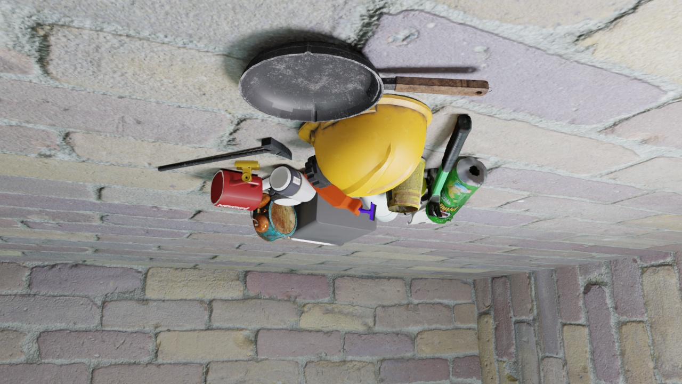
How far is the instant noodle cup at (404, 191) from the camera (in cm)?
105.9
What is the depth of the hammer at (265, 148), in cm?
103.8
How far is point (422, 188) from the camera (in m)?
1.204
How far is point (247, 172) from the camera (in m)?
1.039
